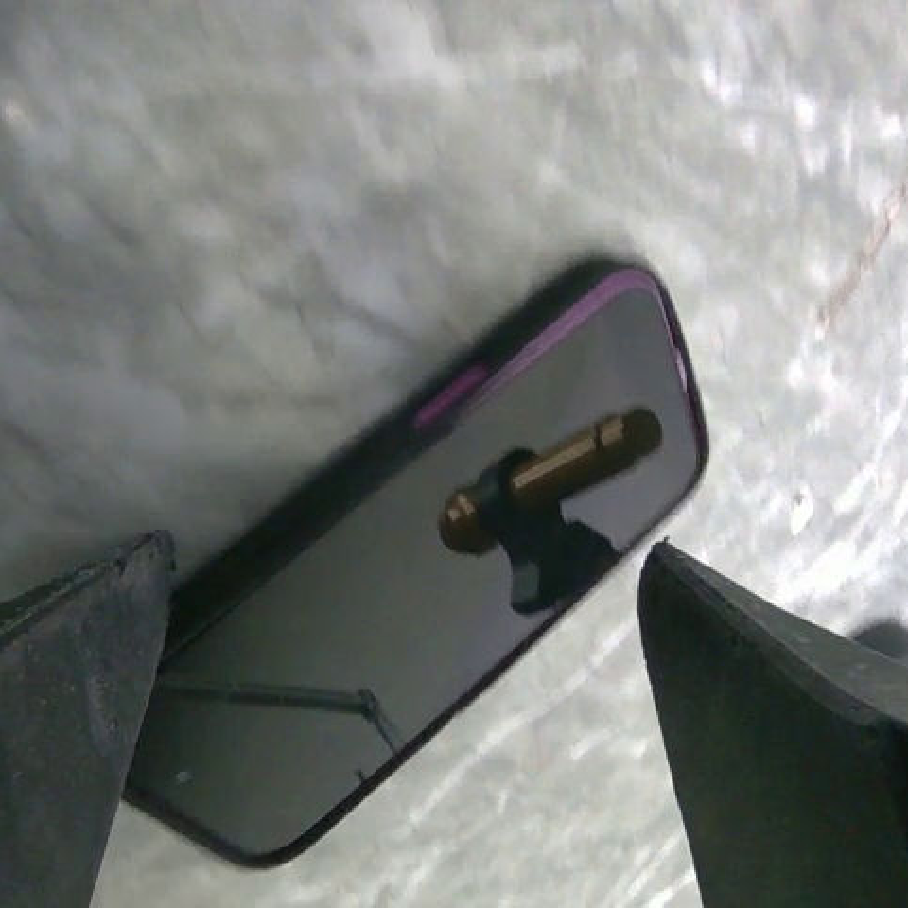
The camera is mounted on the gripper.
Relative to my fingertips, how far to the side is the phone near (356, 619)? Something like 0.010 m left.
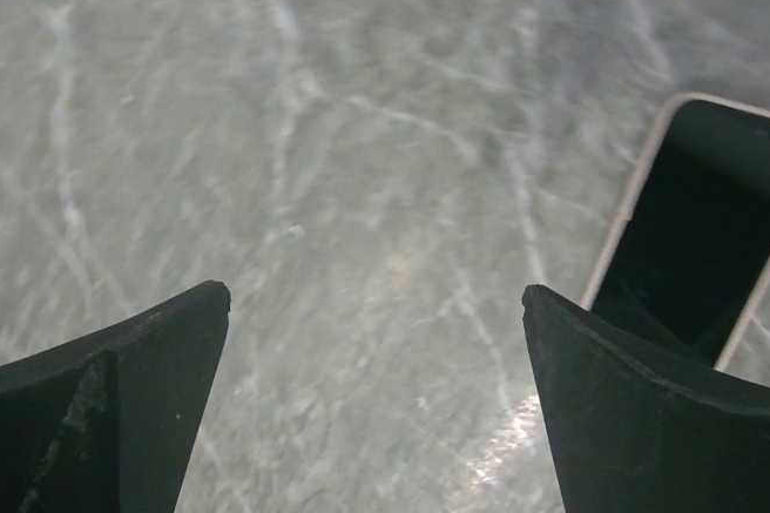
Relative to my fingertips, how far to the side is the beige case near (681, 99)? Something like 0.153 m right.
